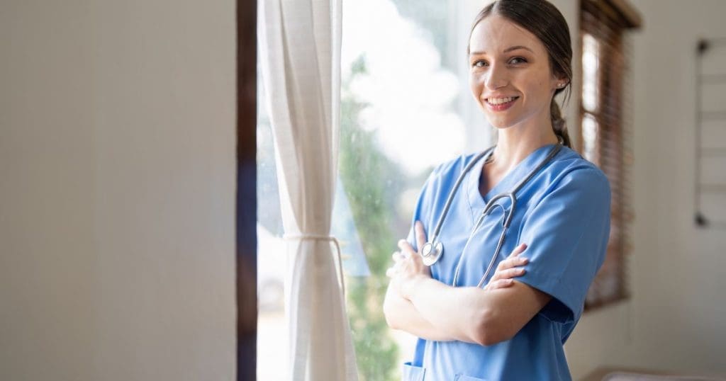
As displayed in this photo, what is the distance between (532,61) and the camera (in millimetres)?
1252

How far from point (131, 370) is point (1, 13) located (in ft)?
1.66

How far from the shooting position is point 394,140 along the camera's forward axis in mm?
2062

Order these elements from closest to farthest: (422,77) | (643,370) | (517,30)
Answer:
(517,30)
(422,77)
(643,370)

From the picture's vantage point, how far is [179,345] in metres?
1.15

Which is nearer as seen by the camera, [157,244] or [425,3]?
[157,244]

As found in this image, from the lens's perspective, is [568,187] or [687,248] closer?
[568,187]

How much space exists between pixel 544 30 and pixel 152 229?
71 centimetres

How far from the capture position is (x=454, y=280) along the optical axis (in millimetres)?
1267

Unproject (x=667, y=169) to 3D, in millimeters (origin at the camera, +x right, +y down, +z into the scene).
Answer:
(1609, -111, 3975)

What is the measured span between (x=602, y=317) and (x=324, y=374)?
235 cm

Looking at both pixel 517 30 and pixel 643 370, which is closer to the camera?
pixel 517 30

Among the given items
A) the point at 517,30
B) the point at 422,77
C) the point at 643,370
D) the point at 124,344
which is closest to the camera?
the point at 124,344

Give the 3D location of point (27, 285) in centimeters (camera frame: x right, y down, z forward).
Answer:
(-41, 11, 91)

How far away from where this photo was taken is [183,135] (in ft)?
3.78

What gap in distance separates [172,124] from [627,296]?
311 centimetres

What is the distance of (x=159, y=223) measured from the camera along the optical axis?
3.63ft

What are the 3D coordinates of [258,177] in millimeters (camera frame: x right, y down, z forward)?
(-205, -26, 1475)

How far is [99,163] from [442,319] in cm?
58

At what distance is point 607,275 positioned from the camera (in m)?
3.46

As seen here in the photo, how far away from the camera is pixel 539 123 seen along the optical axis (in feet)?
4.29

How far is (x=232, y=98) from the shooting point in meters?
1.26

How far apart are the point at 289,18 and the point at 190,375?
62cm
